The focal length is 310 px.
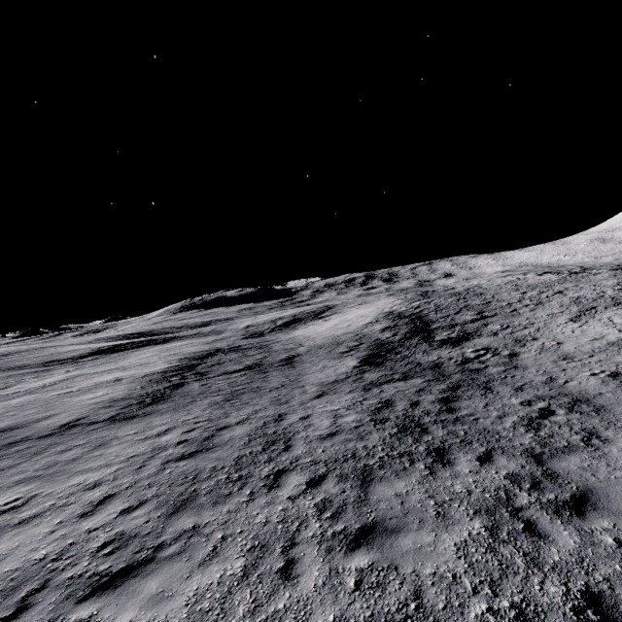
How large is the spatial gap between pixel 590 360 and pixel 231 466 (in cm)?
1603

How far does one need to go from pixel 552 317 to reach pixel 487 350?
9.24 metres

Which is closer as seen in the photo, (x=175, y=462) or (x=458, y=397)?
(x=175, y=462)

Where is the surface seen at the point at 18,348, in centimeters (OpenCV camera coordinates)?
(-5209, 667, 5547)

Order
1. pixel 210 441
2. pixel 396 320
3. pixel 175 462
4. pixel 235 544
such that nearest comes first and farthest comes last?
pixel 235 544
pixel 175 462
pixel 210 441
pixel 396 320

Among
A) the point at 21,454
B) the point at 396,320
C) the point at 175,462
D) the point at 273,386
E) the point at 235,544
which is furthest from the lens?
the point at 396,320

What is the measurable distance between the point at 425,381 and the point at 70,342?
71.2 meters

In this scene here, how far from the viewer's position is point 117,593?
15.9 feet

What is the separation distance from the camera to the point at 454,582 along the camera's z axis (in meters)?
4.42

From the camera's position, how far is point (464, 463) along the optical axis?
7.42 m

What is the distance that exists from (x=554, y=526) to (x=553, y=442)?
3433 millimetres

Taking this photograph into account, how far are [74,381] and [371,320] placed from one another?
25271 mm

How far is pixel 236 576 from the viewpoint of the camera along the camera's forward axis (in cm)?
489

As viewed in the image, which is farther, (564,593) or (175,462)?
(175,462)

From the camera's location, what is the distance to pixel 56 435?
1204cm

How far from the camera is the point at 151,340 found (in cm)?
4291

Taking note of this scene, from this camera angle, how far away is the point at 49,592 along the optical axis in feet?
16.4

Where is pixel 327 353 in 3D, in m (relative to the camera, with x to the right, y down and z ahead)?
(1.13, 2.98, 21.92)

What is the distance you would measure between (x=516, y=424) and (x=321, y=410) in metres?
6.30

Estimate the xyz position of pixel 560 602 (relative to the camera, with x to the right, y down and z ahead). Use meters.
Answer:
(3.23, 3.77, 4.03)

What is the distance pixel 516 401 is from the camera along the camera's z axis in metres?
10.9

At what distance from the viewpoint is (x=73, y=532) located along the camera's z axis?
20.9ft

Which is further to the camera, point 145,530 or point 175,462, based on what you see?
point 175,462
